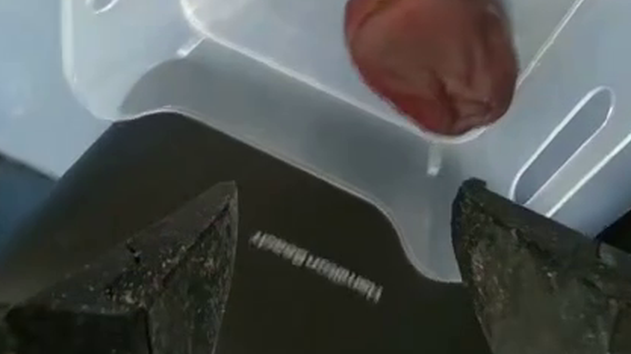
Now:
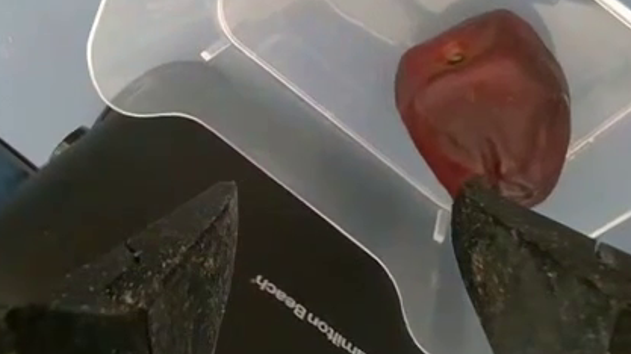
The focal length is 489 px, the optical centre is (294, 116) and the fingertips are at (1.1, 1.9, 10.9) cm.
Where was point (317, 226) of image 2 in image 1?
[312, 185]
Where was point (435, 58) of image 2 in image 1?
[368, 1]
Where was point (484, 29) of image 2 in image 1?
out of view
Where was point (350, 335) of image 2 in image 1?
[351, 265]
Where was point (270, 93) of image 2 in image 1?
[249, 72]
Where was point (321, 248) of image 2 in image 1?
[316, 201]
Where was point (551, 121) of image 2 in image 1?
[483, 33]
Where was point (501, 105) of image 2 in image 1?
[429, 30]
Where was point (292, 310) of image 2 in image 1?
[291, 260]
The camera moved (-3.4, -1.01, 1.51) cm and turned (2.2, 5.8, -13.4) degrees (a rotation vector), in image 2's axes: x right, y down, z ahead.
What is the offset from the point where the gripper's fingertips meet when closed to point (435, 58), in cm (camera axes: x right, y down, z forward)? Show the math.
Match in image 1: (368, 1)
Lens distortion: small
Corrected for the turn = (368, 1) rotated by (-2.2, -5.8, 13.4) degrees = (340, 36)
Shift in x = 340 - 435 = -95 px
Pixels from centre = 340 - 294 = 46 px
Depth = (focal length * move right - pixels from centre * move ahead) / shift = (489 * (-3.4) - 46 * 1.51) / (-95) = (-1662.6 - 69.46) / (-95) = -1732.06 / (-95) = 18.2 cm
Right of the camera = (x - centre x) * depth / focal length = (435 - 294) * 18.2 / 489 = 5.2 cm
Down from the camera = (y - centre y) * depth / focal length = (58 - 116) * 18.2 / 489 = -2.2 cm
Offset = (right, down, depth) - fingertips = (5.2, -2.2, 18.2) - (1.1, 1.9, 10.9) = (4.1, -4.1, 7.3) cm
If I closed now, would that point be between the fingertips? no
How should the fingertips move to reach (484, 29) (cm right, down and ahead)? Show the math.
Match in image 1: out of view, so can't triangulate
Depth by eye: about 17.9 cm
Right of the camera = (x - centre x) * depth / focal length = (484 - 294) * 17.9 / 489 = 7.0 cm
Down from the camera = (y - centre y) * depth / focal length = (29 - 116) * 17.9 / 489 = -3.2 cm
Offset = (right, down, depth) - fingertips = (7.0, -3.2, 17.9) - (1.1, 1.9, 10.9) = (5.9, -5.1, 7.0) cm
If I closed now, would that point be between the fingertips? no
